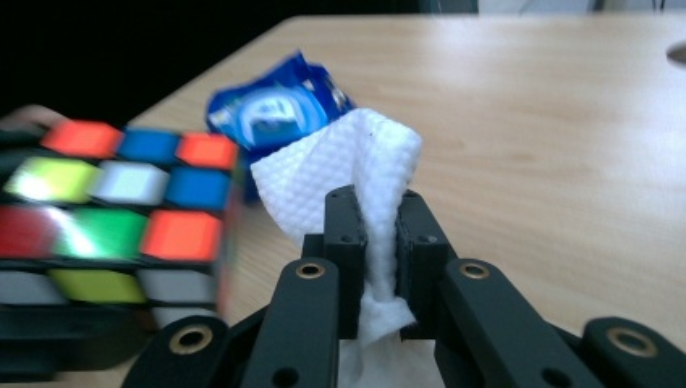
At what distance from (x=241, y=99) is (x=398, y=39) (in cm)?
22.1

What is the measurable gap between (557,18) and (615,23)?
0.06m

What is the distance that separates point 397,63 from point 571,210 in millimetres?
261

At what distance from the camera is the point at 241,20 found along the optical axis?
1117 mm

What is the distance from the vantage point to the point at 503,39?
383mm

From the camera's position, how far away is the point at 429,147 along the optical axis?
28.3 cm

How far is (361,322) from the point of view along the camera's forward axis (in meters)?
0.08

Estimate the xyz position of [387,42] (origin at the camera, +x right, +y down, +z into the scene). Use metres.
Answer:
(0.059, -0.194, 0.452)

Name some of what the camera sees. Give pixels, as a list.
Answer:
- crumpled white paper wipe (343, 165)

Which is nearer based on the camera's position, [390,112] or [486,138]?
[486,138]

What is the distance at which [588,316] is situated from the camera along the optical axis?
0.17 m

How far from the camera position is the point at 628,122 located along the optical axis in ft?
0.82

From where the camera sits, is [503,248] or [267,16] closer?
[503,248]

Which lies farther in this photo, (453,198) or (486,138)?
(486,138)

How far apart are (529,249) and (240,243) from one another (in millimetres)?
191

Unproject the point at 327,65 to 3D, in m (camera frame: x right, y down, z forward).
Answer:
(-0.018, -0.163, 0.446)

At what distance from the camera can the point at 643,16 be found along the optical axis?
0.34m

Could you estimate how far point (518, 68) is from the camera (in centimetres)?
33.4
